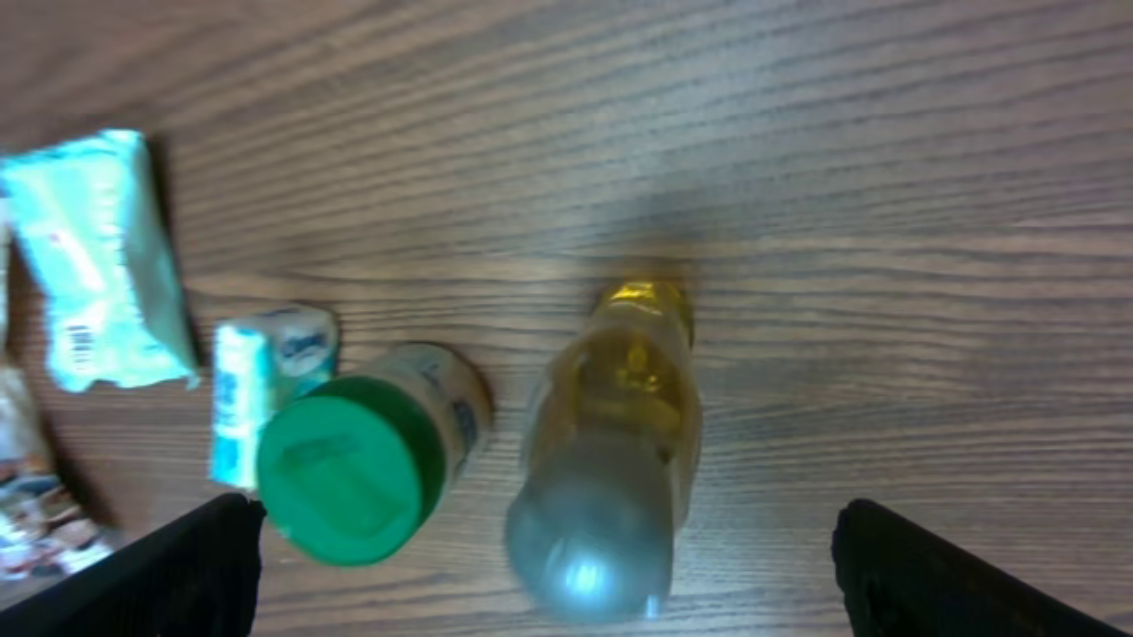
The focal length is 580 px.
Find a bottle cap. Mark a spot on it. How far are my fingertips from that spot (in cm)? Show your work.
Where the fingertips would meet: at (560, 526), depth ≈ 9.5 cm
Bottle cap: at (351, 452), depth ≈ 20.0 cm
Forward = object depth − fingertip depth = 20.0 − 9.5 = 10.5 cm
Right of the fingertips ≈ -7.3 cm
Down from the fingertips ≈ 1.3 cm
Straight-line distance = √(forward² + right² + down²) = √(10.5² + (-7.3)² + 1.3²) = 12.9 cm
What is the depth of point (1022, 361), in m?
0.230
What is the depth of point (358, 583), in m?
0.311
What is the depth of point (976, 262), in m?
0.227
